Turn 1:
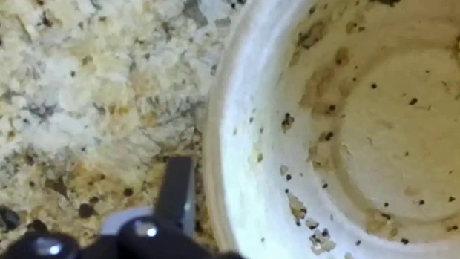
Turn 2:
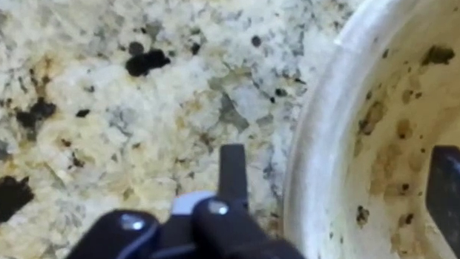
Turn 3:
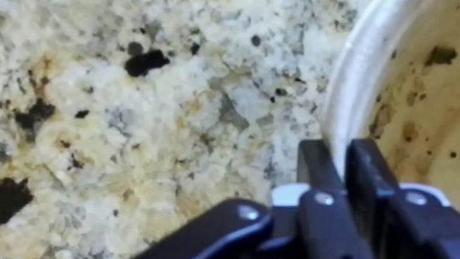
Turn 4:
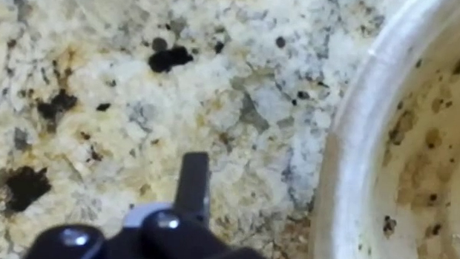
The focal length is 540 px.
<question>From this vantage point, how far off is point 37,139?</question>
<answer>22.3 cm</answer>
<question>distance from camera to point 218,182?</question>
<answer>22.4 cm</answer>
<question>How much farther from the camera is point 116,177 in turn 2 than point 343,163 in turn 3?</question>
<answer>6.8 cm</answer>
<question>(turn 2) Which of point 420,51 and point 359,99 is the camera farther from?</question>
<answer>Point 420,51</answer>
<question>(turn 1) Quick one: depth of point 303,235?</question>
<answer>24.0 cm</answer>
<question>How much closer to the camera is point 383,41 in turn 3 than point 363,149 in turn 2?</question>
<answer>4.4 cm</answer>
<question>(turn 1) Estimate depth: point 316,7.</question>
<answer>21.3 cm</answer>
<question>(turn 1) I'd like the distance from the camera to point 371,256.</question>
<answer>25.4 cm</answer>
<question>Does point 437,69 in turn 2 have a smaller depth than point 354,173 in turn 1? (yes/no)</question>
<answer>Yes</answer>
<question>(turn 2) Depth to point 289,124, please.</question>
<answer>22.7 cm</answer>
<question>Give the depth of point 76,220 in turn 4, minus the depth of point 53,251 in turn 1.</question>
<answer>11.8 cm</answer>
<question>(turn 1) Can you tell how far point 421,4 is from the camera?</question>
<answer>24.5 cm</answer>
